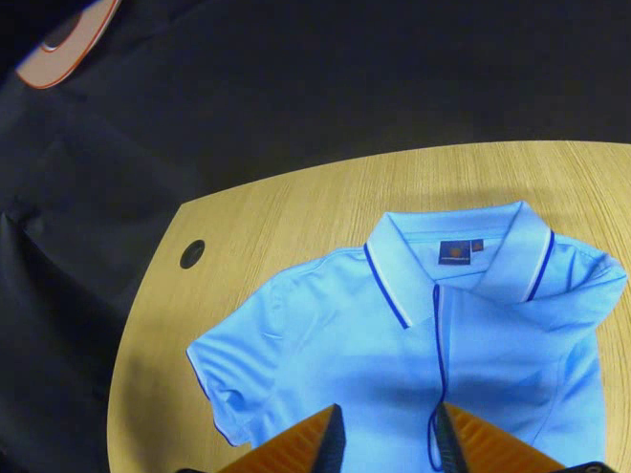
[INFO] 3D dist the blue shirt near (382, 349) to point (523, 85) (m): 0.330
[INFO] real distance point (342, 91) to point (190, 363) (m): 0.383
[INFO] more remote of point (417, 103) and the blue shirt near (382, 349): point (417, 103)
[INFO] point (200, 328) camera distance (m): 0.337
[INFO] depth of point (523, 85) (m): 0.230
